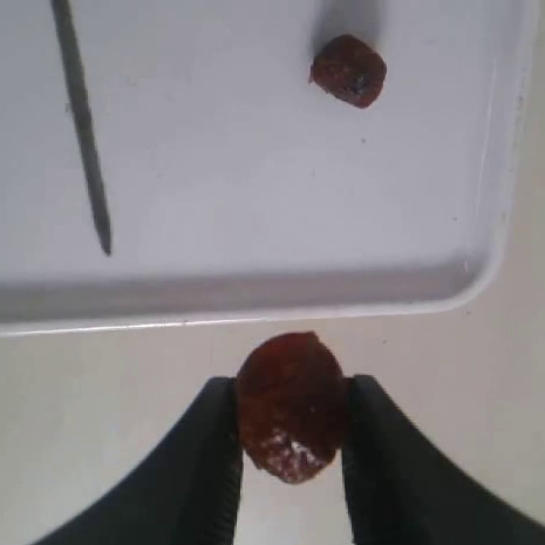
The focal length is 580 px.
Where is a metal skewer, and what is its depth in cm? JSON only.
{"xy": [84, 129], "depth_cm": 22.8}
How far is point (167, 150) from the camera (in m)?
0.236
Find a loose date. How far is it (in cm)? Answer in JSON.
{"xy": [348, 70], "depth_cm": 21.6}
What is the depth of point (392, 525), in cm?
7.5
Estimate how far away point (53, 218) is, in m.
0.238
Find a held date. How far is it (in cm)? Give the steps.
Pixel: (290, 423)
Edges: (284, 334), (302, 482)
Apparent size = √((302 − 284)² + (482 − 334)²) = 149 px
Physical size ≈ 2.9 cm
Depth = focal length × physical size / apparent size = 580 × 2.9 / 149 = 11.3 cm
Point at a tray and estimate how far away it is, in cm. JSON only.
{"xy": [205, 292], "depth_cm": 25.8}
